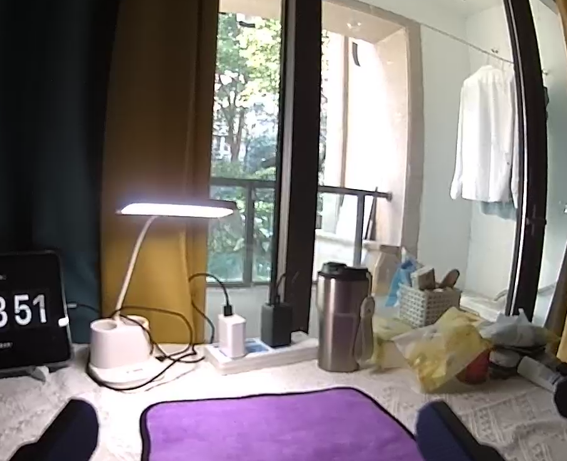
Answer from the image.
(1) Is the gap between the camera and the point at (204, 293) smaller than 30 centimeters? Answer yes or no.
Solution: no
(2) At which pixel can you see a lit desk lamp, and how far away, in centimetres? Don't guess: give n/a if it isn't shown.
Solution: (126, 342), 50.6 centimeters
